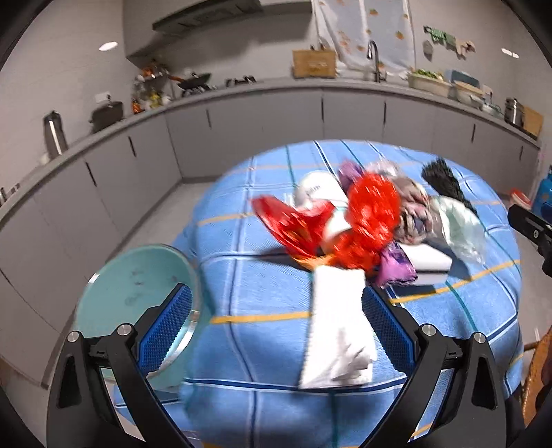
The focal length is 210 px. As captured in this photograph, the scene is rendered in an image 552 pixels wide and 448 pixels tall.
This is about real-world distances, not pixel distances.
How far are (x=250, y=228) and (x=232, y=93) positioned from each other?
1.375 m

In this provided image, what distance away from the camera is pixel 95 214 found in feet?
3.001

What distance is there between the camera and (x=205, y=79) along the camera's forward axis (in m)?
1.426

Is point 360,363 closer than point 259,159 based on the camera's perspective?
Yes

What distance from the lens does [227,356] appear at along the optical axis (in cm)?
17.8

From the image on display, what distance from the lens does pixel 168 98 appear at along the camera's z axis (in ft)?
4.762

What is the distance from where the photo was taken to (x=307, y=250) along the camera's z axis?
0.217 meters

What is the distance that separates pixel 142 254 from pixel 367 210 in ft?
1.084

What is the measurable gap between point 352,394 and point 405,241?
162 mm

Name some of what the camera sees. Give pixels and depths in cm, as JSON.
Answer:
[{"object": "teal stool", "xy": [138, 286], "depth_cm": 31.7}, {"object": "white crumpled paper", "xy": [340, 331], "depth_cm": 13.7}]

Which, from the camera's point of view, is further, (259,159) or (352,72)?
(352,72)

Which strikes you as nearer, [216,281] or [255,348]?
[255,348]

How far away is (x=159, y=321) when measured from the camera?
0.075 metres

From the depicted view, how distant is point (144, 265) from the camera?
31.0 cm

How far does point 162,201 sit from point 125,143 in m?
0.602

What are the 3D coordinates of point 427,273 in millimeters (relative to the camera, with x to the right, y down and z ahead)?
(144, 44, 162)

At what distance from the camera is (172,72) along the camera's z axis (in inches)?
63.00

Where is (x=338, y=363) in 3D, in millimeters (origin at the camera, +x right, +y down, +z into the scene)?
(41, 92, 117)
